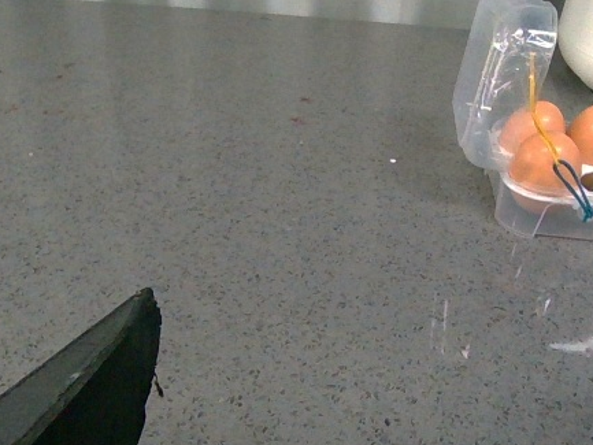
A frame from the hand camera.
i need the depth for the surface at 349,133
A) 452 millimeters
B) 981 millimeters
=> A
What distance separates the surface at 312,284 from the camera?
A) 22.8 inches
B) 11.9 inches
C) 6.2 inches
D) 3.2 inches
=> B
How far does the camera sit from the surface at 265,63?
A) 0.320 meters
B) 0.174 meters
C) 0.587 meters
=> C
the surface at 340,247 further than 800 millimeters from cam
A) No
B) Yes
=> A
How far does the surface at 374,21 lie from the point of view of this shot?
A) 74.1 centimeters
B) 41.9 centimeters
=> A
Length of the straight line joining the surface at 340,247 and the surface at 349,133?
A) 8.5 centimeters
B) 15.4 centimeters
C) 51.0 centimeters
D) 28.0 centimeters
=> B
